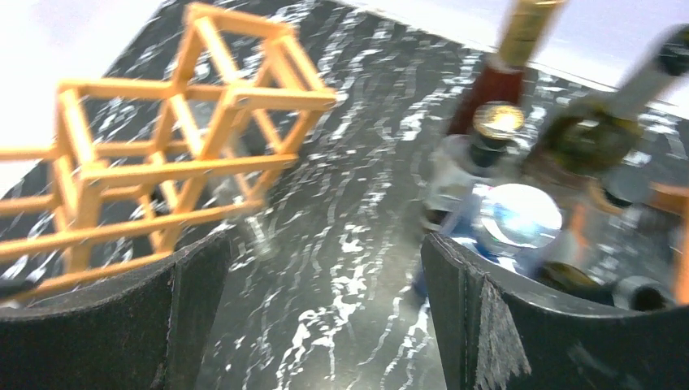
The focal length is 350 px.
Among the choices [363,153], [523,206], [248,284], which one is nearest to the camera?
[523,206]

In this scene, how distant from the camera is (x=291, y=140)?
431mm

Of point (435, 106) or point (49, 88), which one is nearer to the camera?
point (435, 106)

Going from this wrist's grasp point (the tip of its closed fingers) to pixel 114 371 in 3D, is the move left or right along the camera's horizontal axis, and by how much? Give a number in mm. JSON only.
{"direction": "left", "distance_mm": 41}

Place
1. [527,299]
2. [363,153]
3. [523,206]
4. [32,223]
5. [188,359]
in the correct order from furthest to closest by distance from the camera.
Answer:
1. [32,223]
2. [363,153]
3. [523,206]
4. [188,359]
5. [527,299]

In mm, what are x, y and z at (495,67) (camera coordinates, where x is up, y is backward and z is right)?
(102, -272, 116)

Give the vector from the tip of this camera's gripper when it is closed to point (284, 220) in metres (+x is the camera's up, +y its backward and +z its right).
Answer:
(-0.015, -0.373, -0.081)

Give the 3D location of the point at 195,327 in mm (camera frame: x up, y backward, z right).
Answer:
(-42, -114, -49)

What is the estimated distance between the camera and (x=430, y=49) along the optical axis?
585 mm

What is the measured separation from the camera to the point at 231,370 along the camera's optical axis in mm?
465

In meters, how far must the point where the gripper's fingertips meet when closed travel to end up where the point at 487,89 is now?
0.216

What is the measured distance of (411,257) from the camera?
481 mm

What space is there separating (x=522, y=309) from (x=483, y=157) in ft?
0.673

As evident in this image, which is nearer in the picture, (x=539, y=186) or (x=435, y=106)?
(x=539, y=186)

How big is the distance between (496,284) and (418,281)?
0.397m

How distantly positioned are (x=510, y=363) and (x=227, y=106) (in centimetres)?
31.5

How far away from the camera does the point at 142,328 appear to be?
84 mm

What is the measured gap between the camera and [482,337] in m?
0.091

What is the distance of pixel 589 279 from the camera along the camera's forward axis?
10.18 inches

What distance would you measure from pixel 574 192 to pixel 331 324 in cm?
32.4

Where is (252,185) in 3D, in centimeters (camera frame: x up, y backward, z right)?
(1.7, -46.6, -12.3)

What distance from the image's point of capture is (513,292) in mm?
80

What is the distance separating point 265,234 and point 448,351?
355mm

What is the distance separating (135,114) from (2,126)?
8.31 inches

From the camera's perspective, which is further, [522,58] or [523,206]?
[522,58]

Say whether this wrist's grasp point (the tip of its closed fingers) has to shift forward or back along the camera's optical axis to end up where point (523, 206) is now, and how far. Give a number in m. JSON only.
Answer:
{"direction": "forward", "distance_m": 0.026}

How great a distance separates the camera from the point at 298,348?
0.462 m
